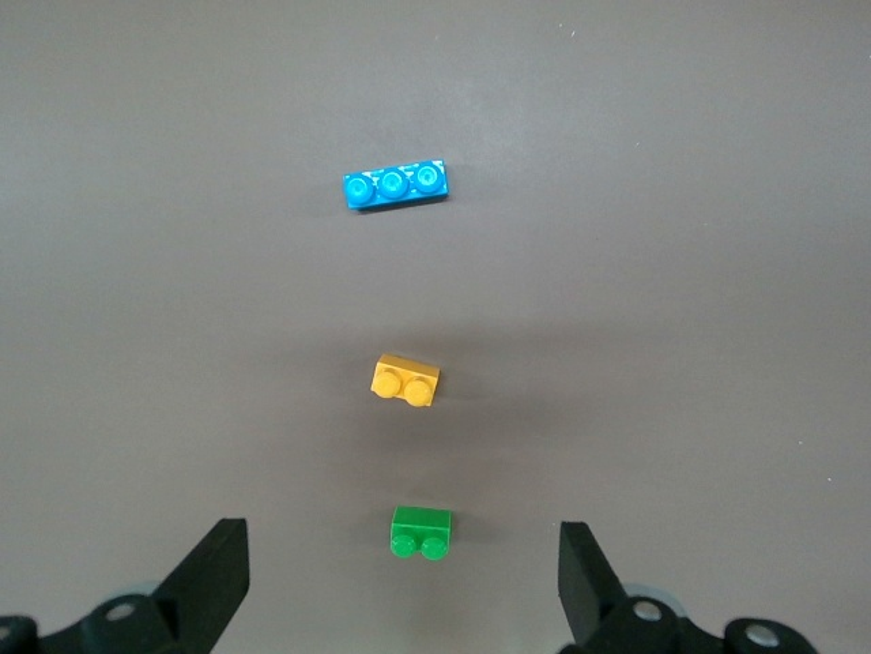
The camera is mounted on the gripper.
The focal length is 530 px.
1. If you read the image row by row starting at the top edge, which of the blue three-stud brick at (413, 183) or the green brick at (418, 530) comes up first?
The blue three-stud brick
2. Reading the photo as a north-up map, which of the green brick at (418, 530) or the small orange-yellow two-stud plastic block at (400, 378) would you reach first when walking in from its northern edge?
The small orange-yellow two-stud plastic block
